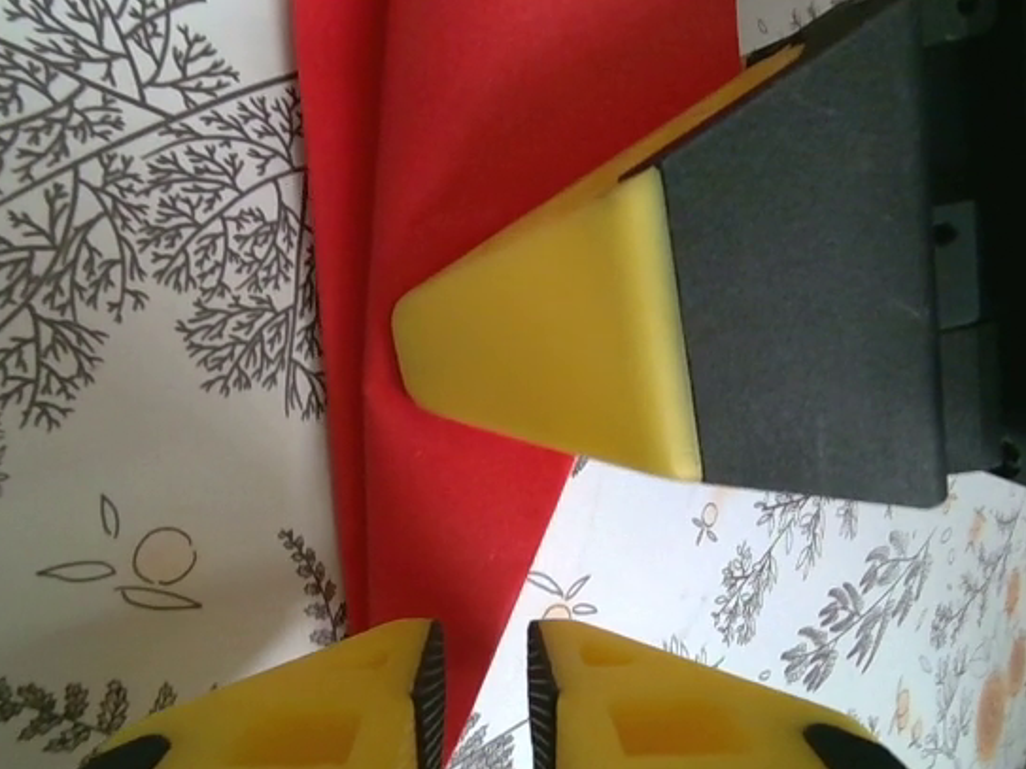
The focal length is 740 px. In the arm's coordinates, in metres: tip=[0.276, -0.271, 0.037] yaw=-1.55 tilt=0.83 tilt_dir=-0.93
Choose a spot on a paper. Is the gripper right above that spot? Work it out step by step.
Paper: pixel (467, 153)
Spot straight below the gripper: (421, 623)
Error right in the image ≈ 0.000 m
Error up in the image ≈ 0.064 m
Image right, in the arm's axes = (cos(yaw), sin(yaw)) = (cos(-1.55), sin(-1.55)) = (0.021, -1.000)
Image up, in the arm's axes = (-sin(yaw), cos(yaw)) = (1.000, 0.021)
Move = error right × image right + error up × image up = 0.000 × (0.021, -1.000) + 0.064 × (1.000, 0.021) = (0.064, 0.001) m
New position = tip + move = (0.276, -0.271) + (0.064, 0.001) = (0.340, -0.270) m
Length of the move = √(0.064² + 0.001²) = 0.064 m
Lined up (within 0.02 m)? 0.064 ≥ 0.02, so no
